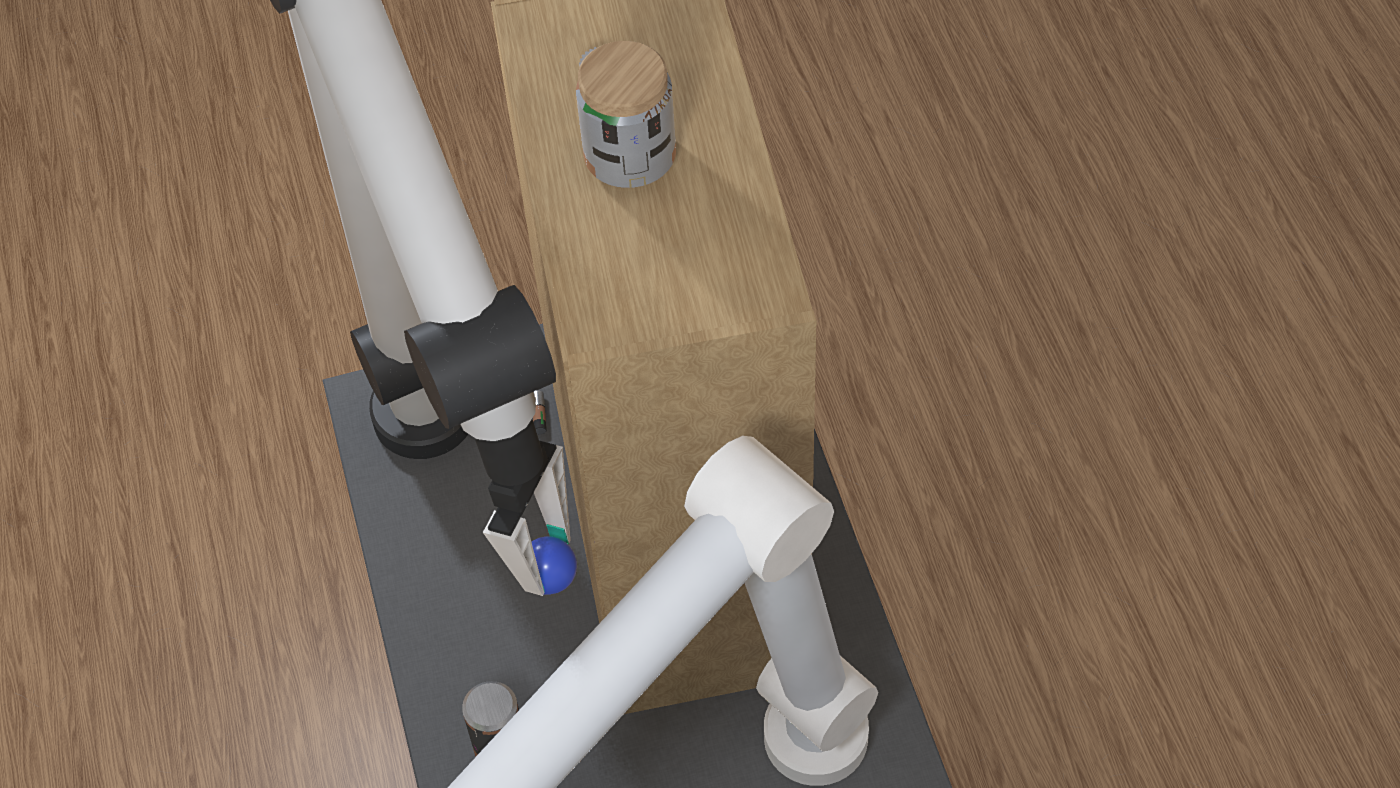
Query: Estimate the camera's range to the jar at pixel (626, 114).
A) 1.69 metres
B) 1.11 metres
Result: A)
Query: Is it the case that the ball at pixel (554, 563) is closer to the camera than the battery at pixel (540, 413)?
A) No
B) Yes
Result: B)
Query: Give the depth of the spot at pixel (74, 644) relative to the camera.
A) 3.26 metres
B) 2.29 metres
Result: A)
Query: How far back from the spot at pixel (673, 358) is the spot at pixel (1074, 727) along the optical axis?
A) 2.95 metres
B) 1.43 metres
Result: B)
